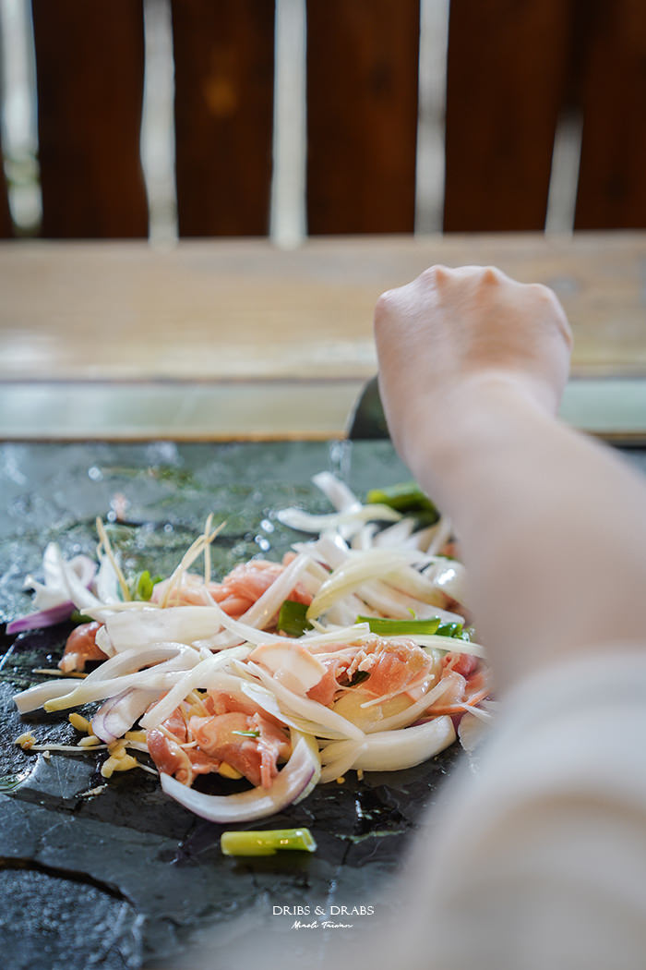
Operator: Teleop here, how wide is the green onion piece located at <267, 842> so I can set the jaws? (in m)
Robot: 0.010 meters.
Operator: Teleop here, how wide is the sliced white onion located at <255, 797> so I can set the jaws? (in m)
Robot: 0.011 meters.
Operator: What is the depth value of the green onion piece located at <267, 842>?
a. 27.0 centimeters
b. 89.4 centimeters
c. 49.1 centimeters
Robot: c
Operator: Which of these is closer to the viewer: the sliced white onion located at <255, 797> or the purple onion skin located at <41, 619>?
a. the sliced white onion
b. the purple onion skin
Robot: a
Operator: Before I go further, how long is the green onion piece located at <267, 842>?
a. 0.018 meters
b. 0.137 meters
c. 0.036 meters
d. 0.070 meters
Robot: c
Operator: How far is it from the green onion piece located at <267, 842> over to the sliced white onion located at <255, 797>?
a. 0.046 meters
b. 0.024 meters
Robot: b
